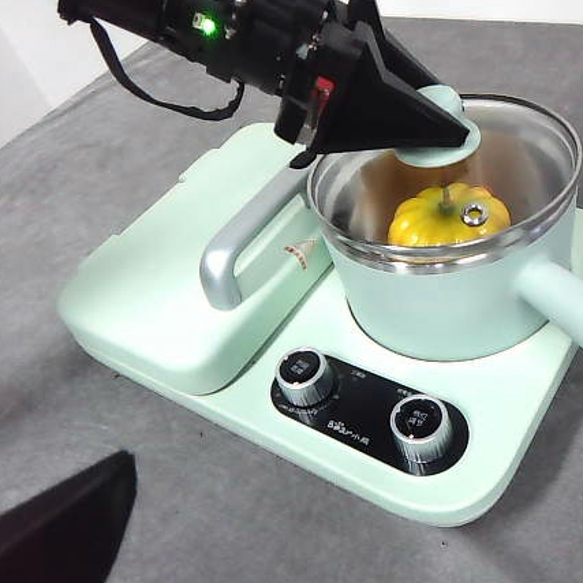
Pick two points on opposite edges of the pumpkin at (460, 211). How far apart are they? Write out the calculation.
Physical size ≈ 7.3 cm
Edges: (389, 225), (505, 204)
Size in the image = √((505 − 389)² + (225 − 204)²) = 118 px
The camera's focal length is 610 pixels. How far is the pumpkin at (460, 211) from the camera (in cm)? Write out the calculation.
Depth = focal length × physical size ÷ size in the image = 610 × 7.3 ÷ 118 = 37.7 cm
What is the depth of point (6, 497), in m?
0.458
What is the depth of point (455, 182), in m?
0.392
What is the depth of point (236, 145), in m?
0.541
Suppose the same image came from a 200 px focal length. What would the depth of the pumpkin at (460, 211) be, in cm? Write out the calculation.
Depth = focal length × physical size ÷ size in the image = 200 × 7.3 ÷ 118 = 12.4 cm
